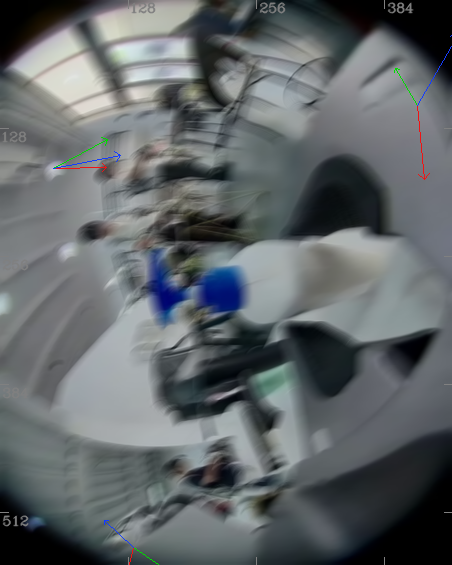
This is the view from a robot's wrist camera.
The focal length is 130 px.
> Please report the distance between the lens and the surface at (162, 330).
2759 millimeters
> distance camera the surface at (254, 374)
169 millimeters
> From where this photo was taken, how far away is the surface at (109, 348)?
2312 millimeters
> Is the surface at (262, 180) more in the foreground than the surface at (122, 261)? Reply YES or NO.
YES
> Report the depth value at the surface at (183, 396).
968 millimeters
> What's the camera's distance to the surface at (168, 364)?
1062 millimeters
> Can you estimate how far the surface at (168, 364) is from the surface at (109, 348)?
2524 millimeters
